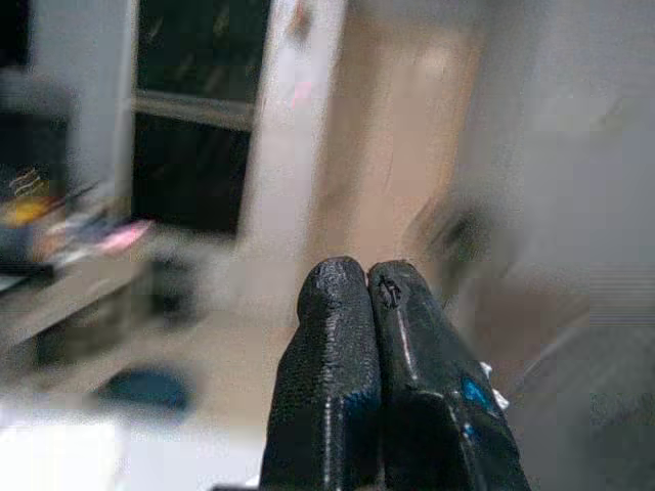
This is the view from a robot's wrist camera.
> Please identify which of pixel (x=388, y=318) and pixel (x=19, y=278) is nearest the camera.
pixel (x=388, y=318)
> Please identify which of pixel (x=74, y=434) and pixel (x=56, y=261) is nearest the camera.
pixel (x=74, y=434)
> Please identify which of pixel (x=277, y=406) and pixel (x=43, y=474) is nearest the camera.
pixel (x=277, y=406)
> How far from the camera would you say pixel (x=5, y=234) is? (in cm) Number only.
85.0
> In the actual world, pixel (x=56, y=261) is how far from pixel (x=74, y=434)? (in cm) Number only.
52.3
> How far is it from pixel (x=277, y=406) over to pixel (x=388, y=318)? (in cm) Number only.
2.3
